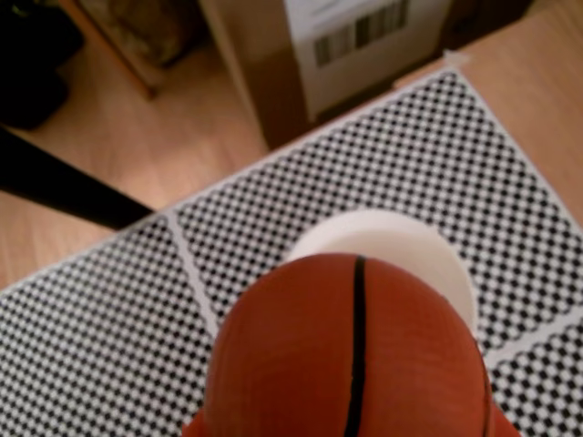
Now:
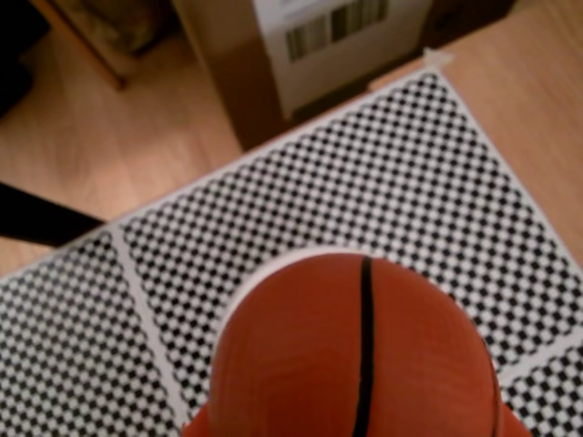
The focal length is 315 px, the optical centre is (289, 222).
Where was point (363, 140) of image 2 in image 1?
[389, 133]
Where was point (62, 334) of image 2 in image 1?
[124, 305]
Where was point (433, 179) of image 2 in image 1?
[454, 166]
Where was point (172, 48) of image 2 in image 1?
[199, 59]
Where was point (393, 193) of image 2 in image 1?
[418, 177]
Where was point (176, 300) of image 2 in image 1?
[224, 275]
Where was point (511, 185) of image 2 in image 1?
[527, 170]
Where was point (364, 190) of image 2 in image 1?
[391, 176]
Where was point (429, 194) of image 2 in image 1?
[450, 178]
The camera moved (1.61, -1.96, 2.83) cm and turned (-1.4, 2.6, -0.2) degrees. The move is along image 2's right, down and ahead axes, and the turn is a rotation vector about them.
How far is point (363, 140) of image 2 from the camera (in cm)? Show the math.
Match in image 1: (389, 133)
Lens distortion: small
Corrected for the turn = (389, 133) rotated by (1.4, -2.6, 0.2) degrees = (374, 126)
Disparity in y = 126 − 140 = -14 px
Pixels from centre = 126 − 222 = -96 px
Depth = (focal length × move down − pixels from centre × move ahead) / disparity = (315 × (-1.96) − (-96) × 2.83) / (-14) = (-617.4 − (-271.68)) / (-14) = -345.72 / (-14) = 24.7 cm
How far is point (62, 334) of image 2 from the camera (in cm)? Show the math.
Match in image 1: (124, 305)
Lens distortion: small
Corrected for the turn = (124, 305) rotated by (1.4, -2.6, 0.2) degrees = (106, 298)
Disparity in x = 106 − 62 = 44 px
Pixels from centre = 106 − 289 = -183 px
Depth = (focal length × move right − pixels from centre × move ahead) / disparity = (315 × 1.61 − (-183) × 2.83) / 44 = (507.15 − (-517.89)) / 44 = 1025.04 / 44 = 23.3 cm
